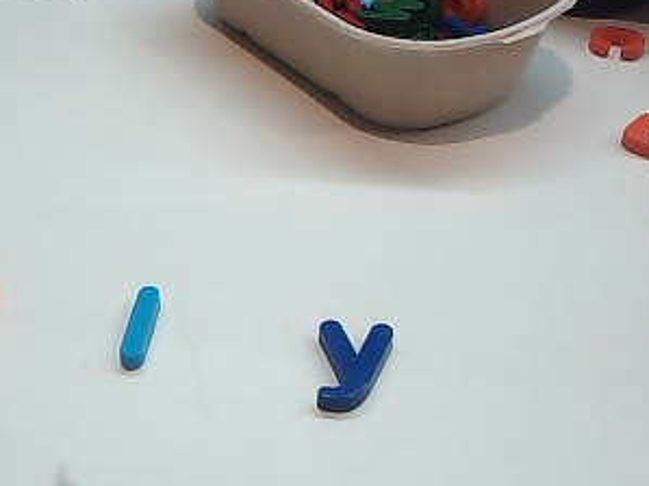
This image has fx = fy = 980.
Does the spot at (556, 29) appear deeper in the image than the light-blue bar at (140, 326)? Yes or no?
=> Yes.
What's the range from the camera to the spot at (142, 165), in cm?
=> 38.2 cm.
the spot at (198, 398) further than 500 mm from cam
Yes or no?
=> No.
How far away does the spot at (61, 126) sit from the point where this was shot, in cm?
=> 40.2 cm.
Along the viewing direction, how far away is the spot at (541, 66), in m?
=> 0.462 m.
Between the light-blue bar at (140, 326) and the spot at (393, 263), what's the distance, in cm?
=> 9.2 cm.
